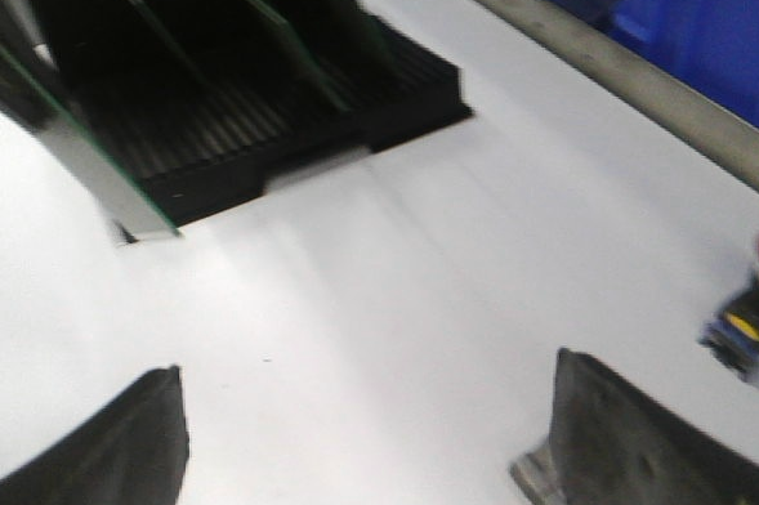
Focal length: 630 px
How far from the tips of my gripper is the small blue bin at (x=693, y=10)?
Answer: 16.5 in
